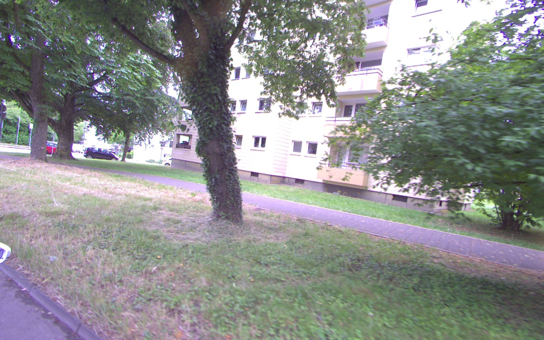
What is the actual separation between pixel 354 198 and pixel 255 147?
841 centimetres

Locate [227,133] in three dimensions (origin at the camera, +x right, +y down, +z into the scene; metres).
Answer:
(-0.84, -0.79, 5.18)

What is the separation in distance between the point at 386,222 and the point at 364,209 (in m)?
2.72

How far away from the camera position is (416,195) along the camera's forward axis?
3.98 meters

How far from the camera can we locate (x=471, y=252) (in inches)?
234

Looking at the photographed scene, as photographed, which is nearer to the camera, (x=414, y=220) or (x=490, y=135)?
(x=490, y=135)

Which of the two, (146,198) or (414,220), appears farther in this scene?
(414,220)

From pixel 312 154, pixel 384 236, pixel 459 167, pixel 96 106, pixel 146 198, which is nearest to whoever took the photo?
pixel 459 167

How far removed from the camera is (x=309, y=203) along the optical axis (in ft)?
36.0

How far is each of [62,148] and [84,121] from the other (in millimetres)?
3734

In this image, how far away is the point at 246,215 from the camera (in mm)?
7206

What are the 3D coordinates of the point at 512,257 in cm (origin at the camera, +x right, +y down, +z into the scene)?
(506, 163, 591)

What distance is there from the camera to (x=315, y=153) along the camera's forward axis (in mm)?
20502

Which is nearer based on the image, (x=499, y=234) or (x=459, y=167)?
(x=459, y=167)

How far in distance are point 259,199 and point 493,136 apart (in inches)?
342

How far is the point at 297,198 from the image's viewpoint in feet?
38.6

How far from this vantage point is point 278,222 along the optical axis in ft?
23.0

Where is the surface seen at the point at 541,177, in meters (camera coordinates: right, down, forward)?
(2.31, 0.00, 2.41)

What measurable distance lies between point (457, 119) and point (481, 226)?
34.7 ft

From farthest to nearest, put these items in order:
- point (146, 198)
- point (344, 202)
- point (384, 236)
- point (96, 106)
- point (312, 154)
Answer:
point (96, 106) > point (312, 154) > point (344, 202) > point (146, 198) > point (384, 236)

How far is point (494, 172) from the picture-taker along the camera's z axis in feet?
7.97

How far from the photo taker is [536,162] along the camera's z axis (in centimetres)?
242

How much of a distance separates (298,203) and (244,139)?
37.7ft
